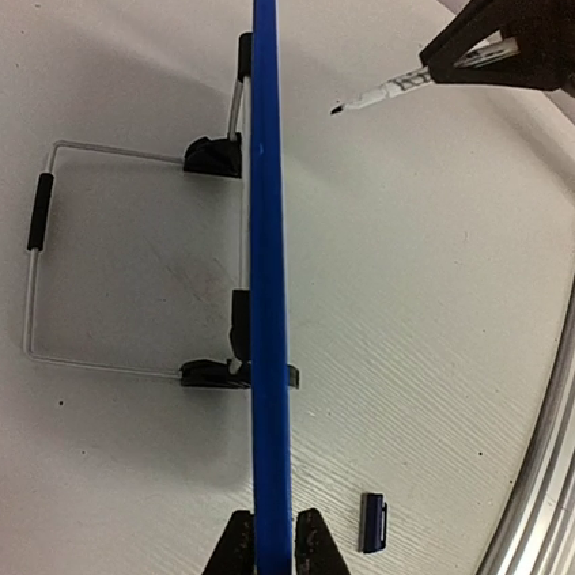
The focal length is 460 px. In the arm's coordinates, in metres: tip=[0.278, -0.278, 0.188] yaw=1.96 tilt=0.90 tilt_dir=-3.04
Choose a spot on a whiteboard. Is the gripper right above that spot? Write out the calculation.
Whiteboard: pixel (268, 244)
Going straight down, the gripper lands at: (179, 493)
Error right in the image ≈ -0.014 m, after correcting for the viewing angle (in raw pixels, the point is right of the landing spot)
Error up in the image ≈ 0.051 m
Image right, in the arm's axes = (cos(yaw), sin(yaw)) = (cos(1.96), sin(1.96)) = (-0.379, 0.925)
Image up, in the arm's axes = (-sin(yaw), cos(yaw)) = (-0.925, -0.379)
Move = error right × image right + error up × image up = -0.014 × (-0.379, 0.925) + 0.051 × (-0.925, -0.379) = (-0.042, -0.032) m
Goal = tip + move = (0.278, -0.278) + (-0.042, -0.032) = (0.236, -0.310) m
Length of the move = √((-0.042)² + (-0.032)²) = 0.053 m
Lined up (within 0.02 m)? 0.053 ≥ 0.02, so no
